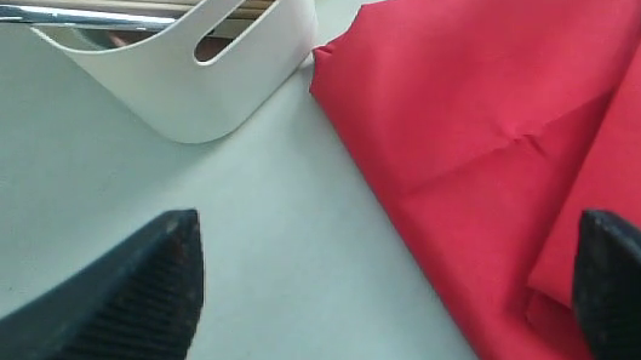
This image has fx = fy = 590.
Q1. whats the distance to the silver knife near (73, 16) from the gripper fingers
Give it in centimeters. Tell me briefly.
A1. 29.7 centimetres.

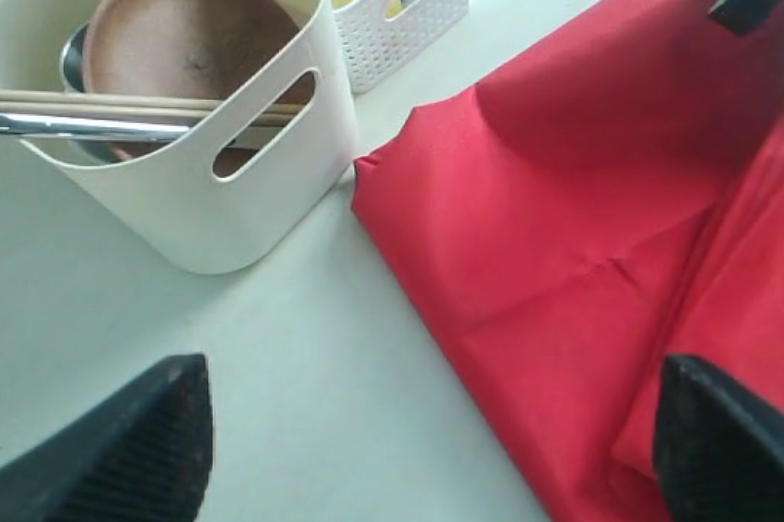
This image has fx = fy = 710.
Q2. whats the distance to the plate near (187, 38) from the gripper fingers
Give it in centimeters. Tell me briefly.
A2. 35.5 centimetres.

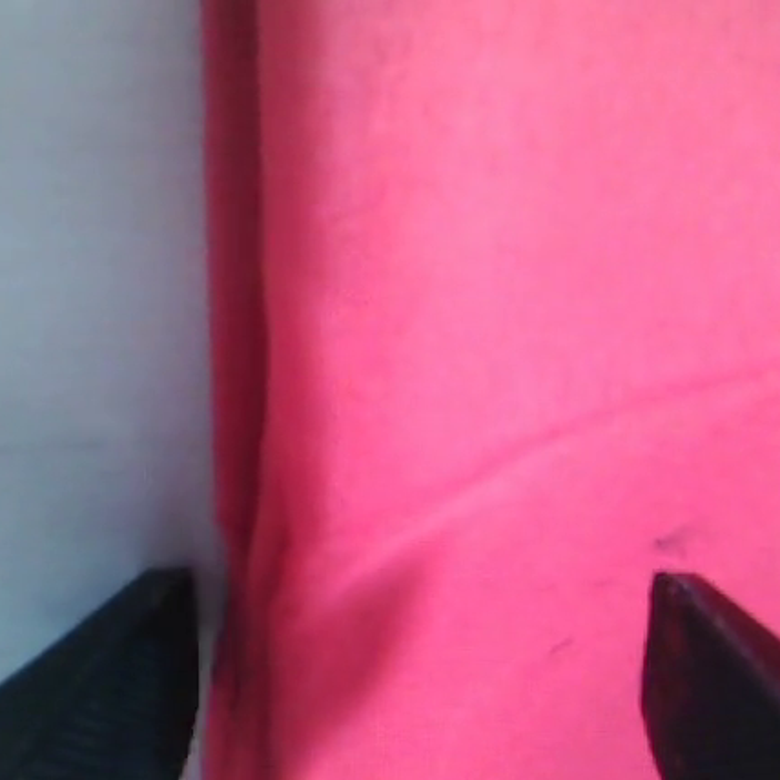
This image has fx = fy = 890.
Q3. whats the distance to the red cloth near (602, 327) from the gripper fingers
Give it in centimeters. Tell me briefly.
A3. 5.9 centimetres.

